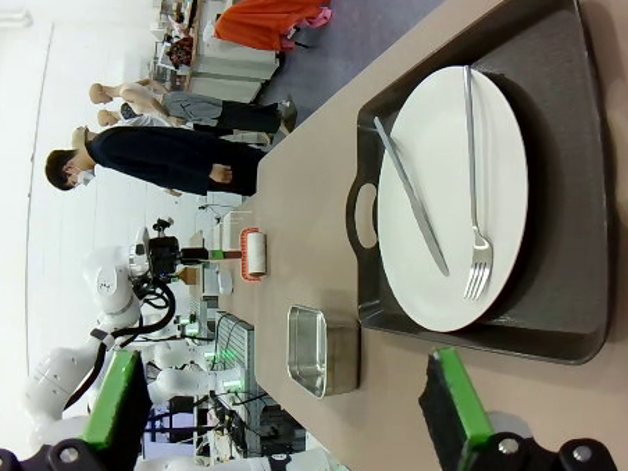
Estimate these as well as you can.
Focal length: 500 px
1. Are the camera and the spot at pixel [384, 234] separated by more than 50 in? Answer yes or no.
No.
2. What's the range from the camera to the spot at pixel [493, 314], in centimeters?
Approx. 43.3 cm.
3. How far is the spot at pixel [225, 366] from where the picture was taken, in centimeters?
Approx. 268.7 cm.
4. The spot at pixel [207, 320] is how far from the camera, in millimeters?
Approx. 4280 mm.
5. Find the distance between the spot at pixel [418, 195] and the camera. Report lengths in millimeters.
Approx. 543 mm.
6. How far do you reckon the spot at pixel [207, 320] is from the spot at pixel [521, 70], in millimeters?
Approx. 4129 mm.
